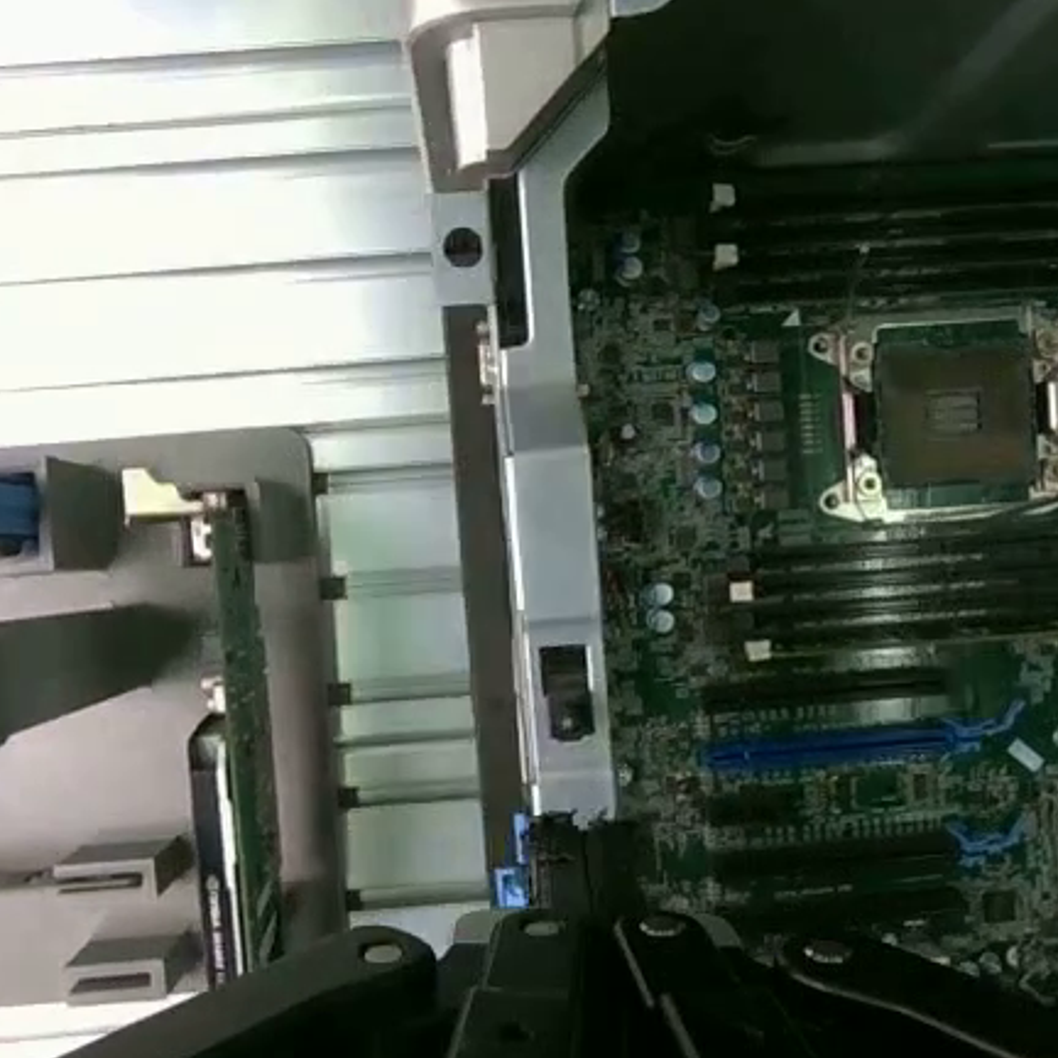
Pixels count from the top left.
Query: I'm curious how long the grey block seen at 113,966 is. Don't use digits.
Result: forty-two millimetres
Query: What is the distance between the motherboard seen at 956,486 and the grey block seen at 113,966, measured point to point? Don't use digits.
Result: three hundred forty-five millimetres
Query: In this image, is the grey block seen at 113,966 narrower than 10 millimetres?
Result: no
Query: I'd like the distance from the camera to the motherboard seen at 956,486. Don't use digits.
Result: three hundred forty-seven millimetres
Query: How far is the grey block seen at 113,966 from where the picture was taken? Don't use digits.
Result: three hundred thirty-six millimetres
